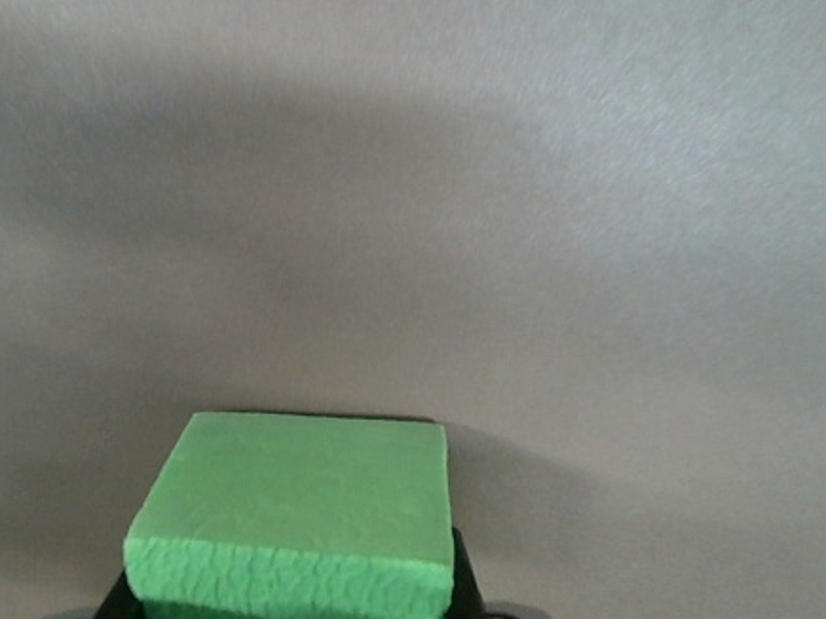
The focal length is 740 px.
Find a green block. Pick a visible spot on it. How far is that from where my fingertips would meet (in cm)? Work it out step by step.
Where the fingertips would meet: pixel (303, 561), depth ≈ 16.4 cm
Green block: pixel (291, 542), depth ≈ 12.9 cm
Ahead = object depth - fingertip depth = 12.9 - 16.4 = -3.5 cm
Right of the fingertips ≈ 0.0 cm
Down from the fingertips ≈ -1.6 cm
Total distance = √(ahead² + right² + down²) = √((-3.5)² + 0.0² + (-1.6)²) = 3.8 cm
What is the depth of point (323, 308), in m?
0.173
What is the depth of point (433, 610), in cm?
12.5
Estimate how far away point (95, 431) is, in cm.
18.5
